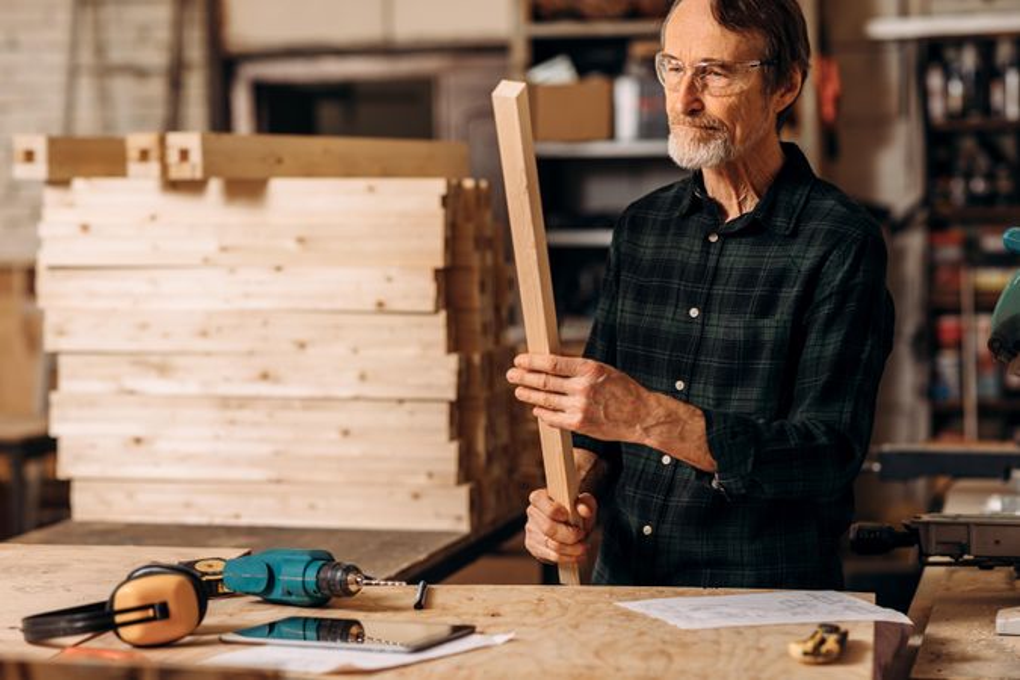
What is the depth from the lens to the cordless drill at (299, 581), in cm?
221.7
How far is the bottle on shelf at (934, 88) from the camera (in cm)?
732.4
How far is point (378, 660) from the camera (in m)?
1.905
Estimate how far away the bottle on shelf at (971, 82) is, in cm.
729.7
